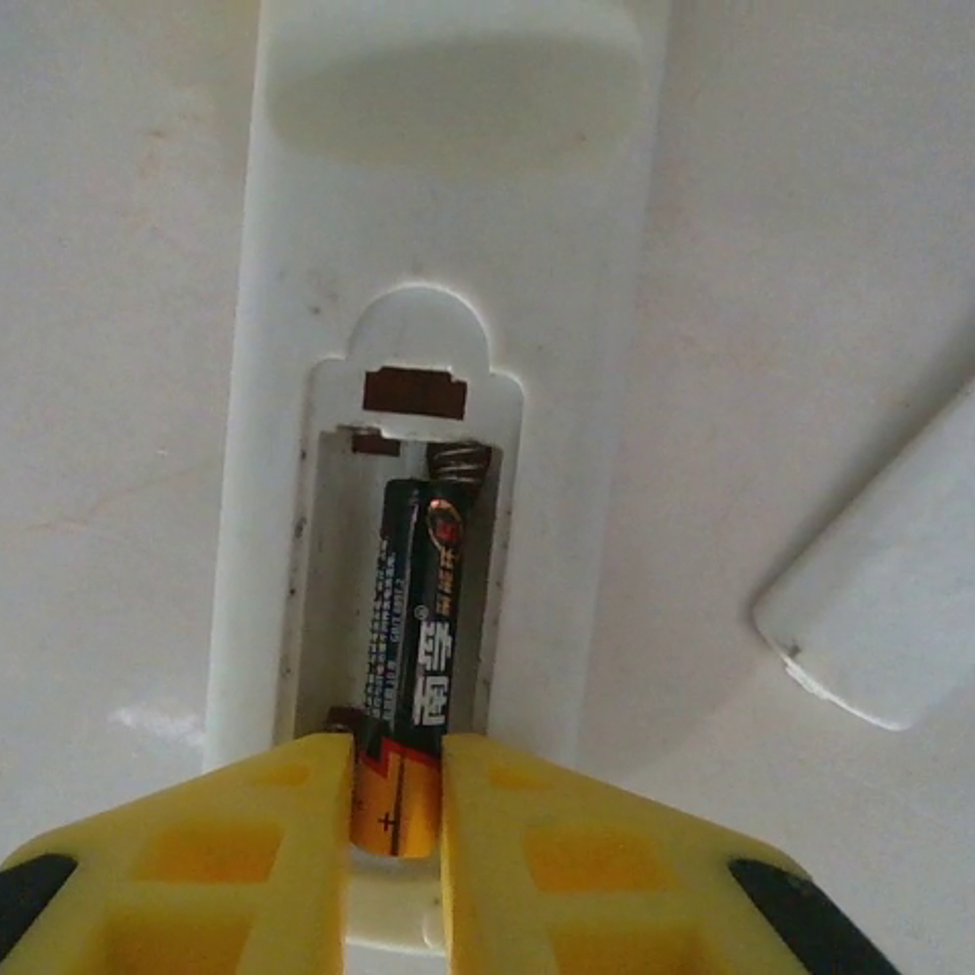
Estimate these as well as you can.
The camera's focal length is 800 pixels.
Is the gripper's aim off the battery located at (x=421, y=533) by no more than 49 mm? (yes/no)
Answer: yes
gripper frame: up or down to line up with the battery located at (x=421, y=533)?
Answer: up
